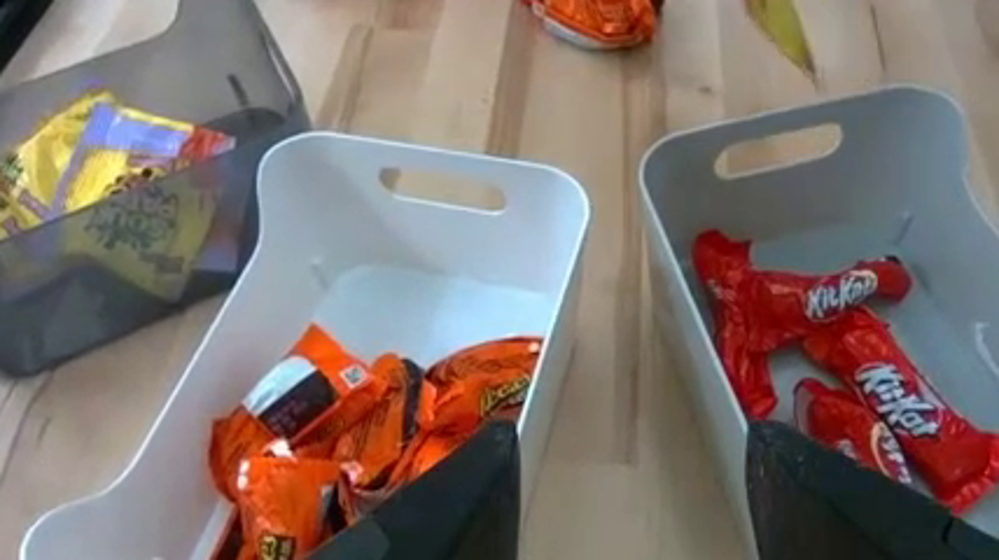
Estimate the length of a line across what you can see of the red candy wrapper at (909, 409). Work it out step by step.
Physical span ≈ 8.9 cm
Edge pixels: (819, 327), (993, 486)
Span in the image = sqrt((993 - 819)^2 + (486 - 327)^2) = 236 px
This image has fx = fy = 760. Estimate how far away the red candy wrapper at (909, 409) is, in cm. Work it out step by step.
Distance from the camera = focal length * physical span / span in the image = 760 * 8.9 / 236 = 28.7 cm
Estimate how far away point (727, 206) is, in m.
0.34
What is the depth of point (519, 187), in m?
0.30
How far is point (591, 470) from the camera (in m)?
0.31
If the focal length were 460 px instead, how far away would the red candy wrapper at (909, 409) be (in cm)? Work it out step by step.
Distance from the camera = focal length * physical span / span in the image = 460 * 8.9 / 236 = 17.3 cm
